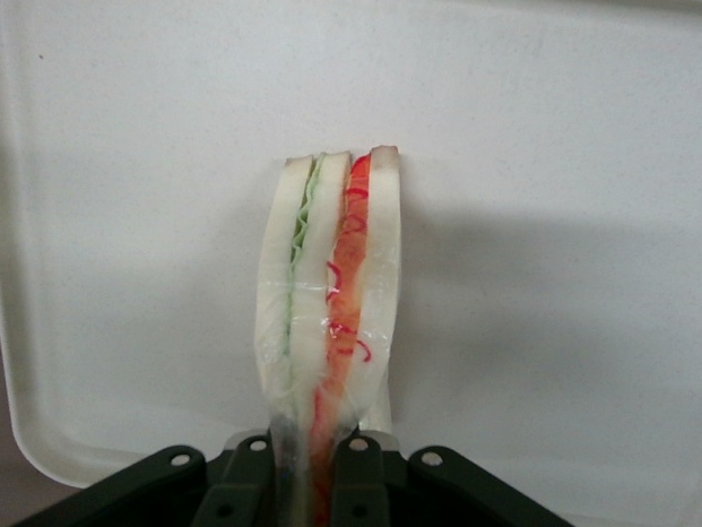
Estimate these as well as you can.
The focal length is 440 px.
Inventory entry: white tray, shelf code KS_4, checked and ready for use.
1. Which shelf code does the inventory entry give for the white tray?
The shelf code given for the white tray is KS_4.
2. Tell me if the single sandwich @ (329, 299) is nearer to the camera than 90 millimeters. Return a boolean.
False
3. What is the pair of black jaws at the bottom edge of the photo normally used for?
They are used for gripping and holding objects.
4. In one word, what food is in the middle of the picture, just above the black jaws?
Sandwich
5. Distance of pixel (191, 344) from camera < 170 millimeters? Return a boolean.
False
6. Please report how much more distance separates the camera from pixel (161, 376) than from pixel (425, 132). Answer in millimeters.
43
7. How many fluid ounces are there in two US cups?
There are 16 US fluid ounces in two US cups.
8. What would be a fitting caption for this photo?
A wrapped sandwich is held in a black gripper above a white tray.
